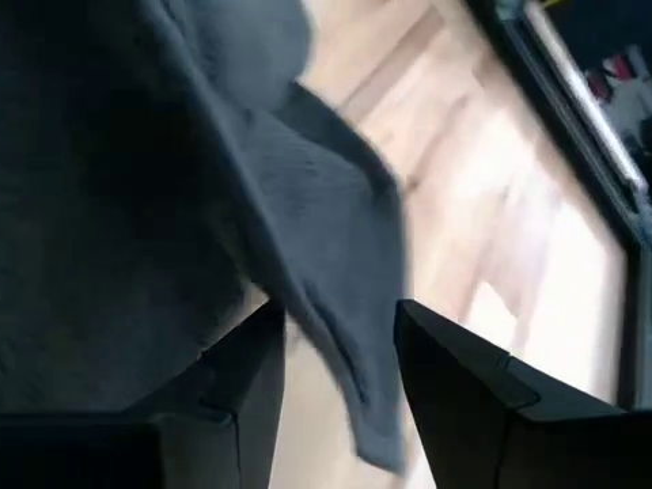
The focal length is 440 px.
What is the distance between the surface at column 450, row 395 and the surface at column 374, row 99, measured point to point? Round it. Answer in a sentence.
It comes to 9 inches.
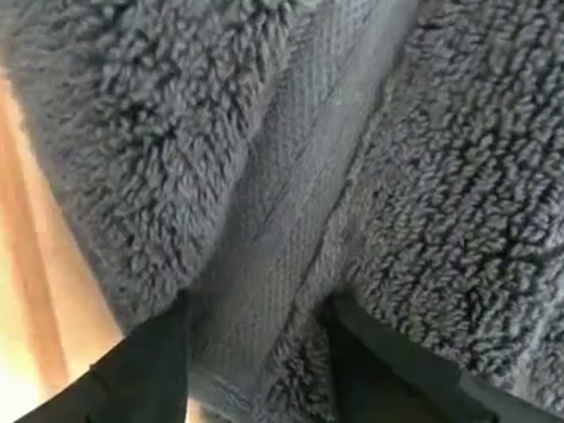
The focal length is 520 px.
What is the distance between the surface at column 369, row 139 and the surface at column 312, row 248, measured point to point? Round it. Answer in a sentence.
It comes to 1 inch.
